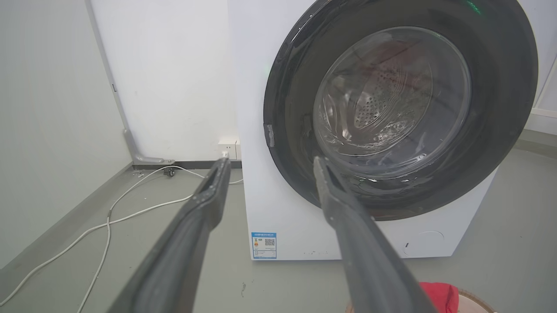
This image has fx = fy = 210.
Seen from the camera, which is farther off, pixel x=206, y=276 or pixel x=159, y=162?
It's pixel x=159, y=162.
which of pixel x=140, y=141 and pixel x=258, y=168 does the camera see from farther away
It's pixel x=140, y=141.
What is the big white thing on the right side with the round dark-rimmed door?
It's a front-loading washing machine.
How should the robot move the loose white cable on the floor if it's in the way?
Lift it gently by its slack and set it aside, without tugging on the end near the wall.
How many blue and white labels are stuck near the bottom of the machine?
There is one blue and white label.
Pixel x=173, y=73 and the red cloth near x=441, y=297: which is further from the camera?
Looks like pixel x=173, y=73.
How much more distant from the viewpoint is pixel x=203, y=125 than pixel x=219, y=44?
Estimated 20.0 centimetres.
